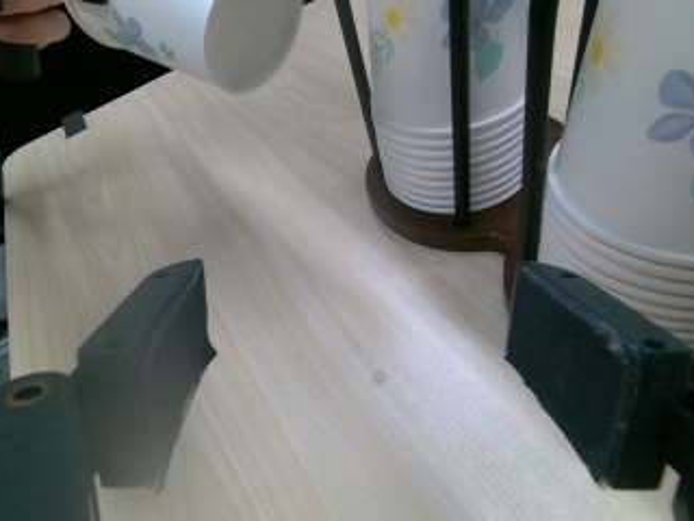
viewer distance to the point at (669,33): 3.9 in.
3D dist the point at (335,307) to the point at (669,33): 6.0 in.
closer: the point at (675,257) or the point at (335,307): The point at (675,257).
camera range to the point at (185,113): 15.3 in.
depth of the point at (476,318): 7.8 in.
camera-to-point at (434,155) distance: 7.9 in.
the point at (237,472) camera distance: 6.9 in.
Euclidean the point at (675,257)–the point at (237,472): 6.2 in.
